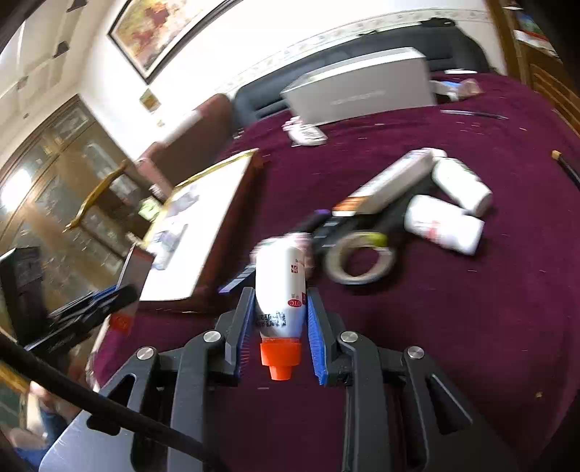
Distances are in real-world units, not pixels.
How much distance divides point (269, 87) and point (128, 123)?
216.9cm

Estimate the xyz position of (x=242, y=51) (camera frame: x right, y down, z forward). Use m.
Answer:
(-0.274, -1.425, 1.245)

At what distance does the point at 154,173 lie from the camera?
3.939 feet

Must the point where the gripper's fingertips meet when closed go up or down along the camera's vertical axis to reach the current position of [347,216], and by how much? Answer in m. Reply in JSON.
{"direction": "up", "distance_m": 0.058}

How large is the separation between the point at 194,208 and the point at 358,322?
1.328 ft

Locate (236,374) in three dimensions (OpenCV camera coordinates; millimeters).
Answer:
(-14, 45, 63)

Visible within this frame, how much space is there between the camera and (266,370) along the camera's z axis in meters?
0.165

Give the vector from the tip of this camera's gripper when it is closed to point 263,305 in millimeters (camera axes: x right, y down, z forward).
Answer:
(-8, -4, -25)

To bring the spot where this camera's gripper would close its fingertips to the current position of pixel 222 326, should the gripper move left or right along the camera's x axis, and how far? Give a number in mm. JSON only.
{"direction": "left", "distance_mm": 25}

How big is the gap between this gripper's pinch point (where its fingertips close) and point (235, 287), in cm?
11.5

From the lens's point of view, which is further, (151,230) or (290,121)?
(290,121)

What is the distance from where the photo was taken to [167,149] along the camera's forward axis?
122.0 cm

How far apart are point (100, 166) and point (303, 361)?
343.2cm

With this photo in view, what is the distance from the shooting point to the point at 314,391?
0.136m

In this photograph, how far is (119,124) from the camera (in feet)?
7.213

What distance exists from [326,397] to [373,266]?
112mm

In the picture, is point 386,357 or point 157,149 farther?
point 157,149

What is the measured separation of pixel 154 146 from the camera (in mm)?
1164

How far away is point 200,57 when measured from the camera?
4.386 feet

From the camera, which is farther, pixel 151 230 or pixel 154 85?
pixel 154 85

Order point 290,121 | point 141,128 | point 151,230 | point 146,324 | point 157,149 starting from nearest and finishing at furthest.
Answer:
point 146,324 < point 151,230 < point 290,121 < point 157,149 < point 141,128

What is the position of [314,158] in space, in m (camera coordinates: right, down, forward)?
(0.059, -0.131, 0.344)

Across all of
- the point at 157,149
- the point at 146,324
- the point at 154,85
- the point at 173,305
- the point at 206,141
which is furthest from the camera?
the point at 154,85

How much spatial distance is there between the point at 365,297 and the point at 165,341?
25.6 cm

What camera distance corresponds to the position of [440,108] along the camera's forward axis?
10.15 inches

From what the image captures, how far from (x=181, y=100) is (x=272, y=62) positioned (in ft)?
3.379

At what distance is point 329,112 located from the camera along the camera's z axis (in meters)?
0.378
